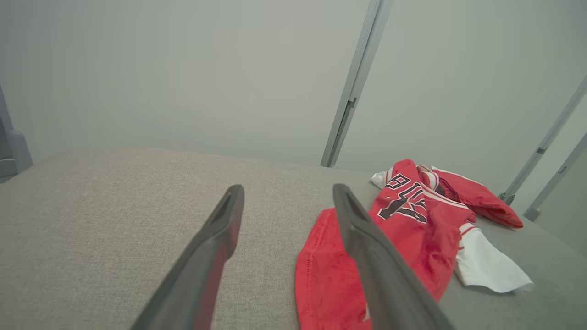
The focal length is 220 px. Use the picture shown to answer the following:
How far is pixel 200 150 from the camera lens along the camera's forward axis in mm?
742

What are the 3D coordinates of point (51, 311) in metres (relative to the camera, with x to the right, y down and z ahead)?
(-0.190, 0.107, 0.162)

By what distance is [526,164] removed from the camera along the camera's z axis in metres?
1.025

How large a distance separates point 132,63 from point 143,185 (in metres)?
0.468

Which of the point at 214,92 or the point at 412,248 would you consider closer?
the point at 412,248

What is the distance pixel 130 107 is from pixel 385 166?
0.904 m

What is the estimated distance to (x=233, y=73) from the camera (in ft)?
2.135

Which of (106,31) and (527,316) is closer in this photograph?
(527,316)

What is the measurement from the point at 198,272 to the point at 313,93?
729mm

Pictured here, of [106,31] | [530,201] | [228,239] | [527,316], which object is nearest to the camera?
[228,239]

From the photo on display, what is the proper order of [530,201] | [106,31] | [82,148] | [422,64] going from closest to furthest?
1. [82,148]
2. [106,31]
3. [422,64]
4. [530,201]

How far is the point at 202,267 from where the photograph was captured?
0.065 meters

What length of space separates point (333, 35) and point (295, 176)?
477 mm

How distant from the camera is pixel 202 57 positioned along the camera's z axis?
2.018ft

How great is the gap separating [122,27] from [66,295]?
0.650 metres

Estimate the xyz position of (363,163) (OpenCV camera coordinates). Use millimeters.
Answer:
(281, -47, 909)

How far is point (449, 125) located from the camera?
87.5 centimetres

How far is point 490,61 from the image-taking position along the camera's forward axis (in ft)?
2.514

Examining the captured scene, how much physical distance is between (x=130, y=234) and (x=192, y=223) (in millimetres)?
63

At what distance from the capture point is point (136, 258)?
21.5 cm

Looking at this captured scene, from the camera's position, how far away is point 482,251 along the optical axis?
328mm

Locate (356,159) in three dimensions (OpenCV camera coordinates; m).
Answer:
(0.247, -0.063, 0.894)

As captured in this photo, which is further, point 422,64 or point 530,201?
point 530,201
